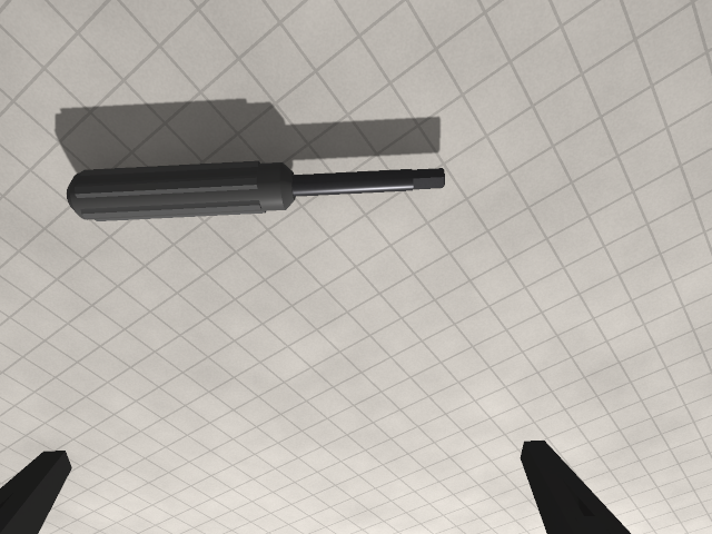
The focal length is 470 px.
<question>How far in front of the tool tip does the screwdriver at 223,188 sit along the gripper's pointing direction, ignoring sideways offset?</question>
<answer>approximately 6.7 centimeters</answer>
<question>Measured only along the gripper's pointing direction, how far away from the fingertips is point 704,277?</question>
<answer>approximately 8.5 centimeters</answer>
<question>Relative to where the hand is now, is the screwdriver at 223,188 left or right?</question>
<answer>left</answer>
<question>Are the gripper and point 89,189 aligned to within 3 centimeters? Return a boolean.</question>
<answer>false</answer>
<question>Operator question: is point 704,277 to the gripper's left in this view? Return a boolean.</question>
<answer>false</answer>
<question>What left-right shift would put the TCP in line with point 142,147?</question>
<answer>left by 5.4 centimeters</answer>
